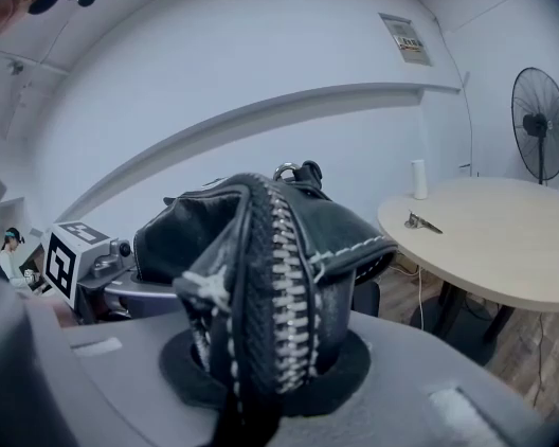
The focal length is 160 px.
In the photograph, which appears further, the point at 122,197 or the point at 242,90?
the point at 122,197

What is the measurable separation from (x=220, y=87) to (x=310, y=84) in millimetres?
541

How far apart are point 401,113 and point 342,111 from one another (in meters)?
0.544

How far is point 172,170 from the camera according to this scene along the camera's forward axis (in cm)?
100.6

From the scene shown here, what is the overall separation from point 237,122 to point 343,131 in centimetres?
73.4

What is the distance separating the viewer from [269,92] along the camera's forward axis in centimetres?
77.9

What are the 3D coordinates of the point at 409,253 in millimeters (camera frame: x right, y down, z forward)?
(321, 75, 334)

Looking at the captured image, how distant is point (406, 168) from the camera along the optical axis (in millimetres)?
1098

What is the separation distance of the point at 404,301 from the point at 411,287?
0.485ft

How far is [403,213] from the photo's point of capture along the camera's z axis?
51.7 cm

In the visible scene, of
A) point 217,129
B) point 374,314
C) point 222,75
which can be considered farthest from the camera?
point 217,129

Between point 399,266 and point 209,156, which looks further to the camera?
point 399,266

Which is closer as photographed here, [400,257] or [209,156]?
[209,156]

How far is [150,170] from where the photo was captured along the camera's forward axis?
990 millimetres

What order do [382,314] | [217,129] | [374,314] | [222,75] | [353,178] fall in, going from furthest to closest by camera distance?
1. [353,178]
2. [217,129]
3. [382,314]
4. [222,75]
5. [374,314]

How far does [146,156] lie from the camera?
923 mm

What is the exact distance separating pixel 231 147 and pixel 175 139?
39.7cm

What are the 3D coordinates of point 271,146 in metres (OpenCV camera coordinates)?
(-0.050, -0.517, 1.010)

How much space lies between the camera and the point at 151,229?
0.126m

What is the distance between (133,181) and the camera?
1.002 meters

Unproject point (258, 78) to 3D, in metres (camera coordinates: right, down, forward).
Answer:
(-0.112, -0.858, 0.748)

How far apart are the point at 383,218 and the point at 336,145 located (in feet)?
2.355

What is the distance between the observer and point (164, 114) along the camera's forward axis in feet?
2.499
